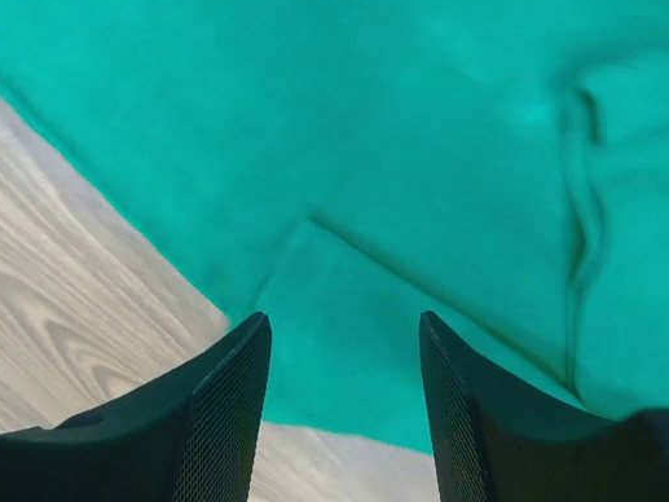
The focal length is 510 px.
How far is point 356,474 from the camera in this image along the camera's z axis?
9.87 inches

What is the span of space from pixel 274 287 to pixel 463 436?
14.6cm

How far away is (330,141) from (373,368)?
99 millimetres

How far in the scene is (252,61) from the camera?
19.4cm

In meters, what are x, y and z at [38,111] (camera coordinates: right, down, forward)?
(-0.117, -0.055, 0.207)

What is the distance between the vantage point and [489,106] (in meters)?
0.190

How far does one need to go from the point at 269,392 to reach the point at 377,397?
0.048m

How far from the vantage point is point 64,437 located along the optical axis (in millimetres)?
62

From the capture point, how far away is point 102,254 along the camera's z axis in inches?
8.95

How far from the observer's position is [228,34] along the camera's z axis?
7.56 inches

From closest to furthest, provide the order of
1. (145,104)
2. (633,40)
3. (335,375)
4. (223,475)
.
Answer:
(223,475) → (633,40) → (145,104) → (335,375)

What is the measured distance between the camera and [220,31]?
192mm

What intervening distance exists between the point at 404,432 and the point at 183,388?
0.162 metres

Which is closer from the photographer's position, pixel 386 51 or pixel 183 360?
pixel 386 51

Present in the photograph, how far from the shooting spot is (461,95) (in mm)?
190

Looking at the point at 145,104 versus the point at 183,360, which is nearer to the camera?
the point at 145,104

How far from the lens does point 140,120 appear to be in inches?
8.06

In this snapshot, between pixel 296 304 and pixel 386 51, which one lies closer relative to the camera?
pixel 386 51

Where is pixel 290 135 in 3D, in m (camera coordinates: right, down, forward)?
(-0.017, -0.045, 0.201)

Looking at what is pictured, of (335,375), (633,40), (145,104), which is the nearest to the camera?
(633,40)

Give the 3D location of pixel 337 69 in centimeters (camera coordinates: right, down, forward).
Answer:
(0.1, -6.8, 19.2)

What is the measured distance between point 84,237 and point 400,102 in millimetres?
146

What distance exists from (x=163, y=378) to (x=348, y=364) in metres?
0.134
